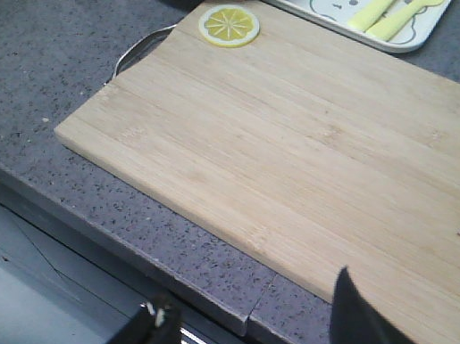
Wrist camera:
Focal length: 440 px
(1) Suppose a robot drags the light wooden cutting board at x=325, y=155 a little to the left. Relative to the image, is that toward the centre or away from the centre?
Solution: toward the centre
(2) If the light wooden cutting board at x=325, y=155 were pushed to the left in the image, would it end up nearer the photo's centre?
Solution: yes
